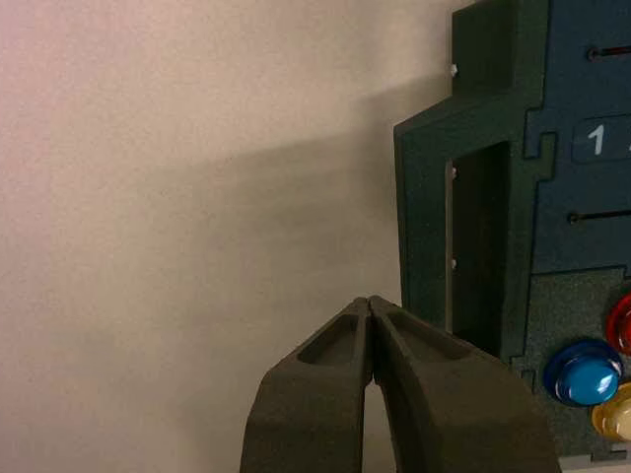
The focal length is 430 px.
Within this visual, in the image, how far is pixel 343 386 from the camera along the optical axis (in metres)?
0.079

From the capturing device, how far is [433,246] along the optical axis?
0.503ft

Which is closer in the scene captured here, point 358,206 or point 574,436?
point 574,436

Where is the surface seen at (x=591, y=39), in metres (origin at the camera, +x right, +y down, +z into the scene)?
(0.084, -0.060, 0.124)

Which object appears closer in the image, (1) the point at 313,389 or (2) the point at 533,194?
(1) the point at 313,389

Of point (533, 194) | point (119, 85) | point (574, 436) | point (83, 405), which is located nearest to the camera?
point (533, 194)

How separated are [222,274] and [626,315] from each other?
0.679 feet

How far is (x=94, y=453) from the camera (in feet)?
1.060

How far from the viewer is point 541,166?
139 millimetres

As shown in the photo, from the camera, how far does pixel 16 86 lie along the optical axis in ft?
0.747

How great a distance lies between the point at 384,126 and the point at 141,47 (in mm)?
129

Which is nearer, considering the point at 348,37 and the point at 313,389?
the point at 313,389

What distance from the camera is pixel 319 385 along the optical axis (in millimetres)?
79

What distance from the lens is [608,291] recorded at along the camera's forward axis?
0.155 m

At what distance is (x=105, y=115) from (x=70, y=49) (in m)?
0.034

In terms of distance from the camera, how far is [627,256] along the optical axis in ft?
0.491

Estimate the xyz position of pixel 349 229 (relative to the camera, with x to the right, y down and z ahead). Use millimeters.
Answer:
(20, -4, 250)

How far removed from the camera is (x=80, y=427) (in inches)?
12.34

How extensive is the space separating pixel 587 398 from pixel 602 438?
39 millimetres

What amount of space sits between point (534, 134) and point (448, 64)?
0.317ft

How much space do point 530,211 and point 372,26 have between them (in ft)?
0.410

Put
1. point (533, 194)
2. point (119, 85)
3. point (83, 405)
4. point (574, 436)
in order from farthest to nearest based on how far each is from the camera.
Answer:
point (83, 405)
point (119, 85)
point (574, 436)
point (533, 194)

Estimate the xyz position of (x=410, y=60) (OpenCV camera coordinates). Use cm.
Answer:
(4.9, -9.0, 21.5)
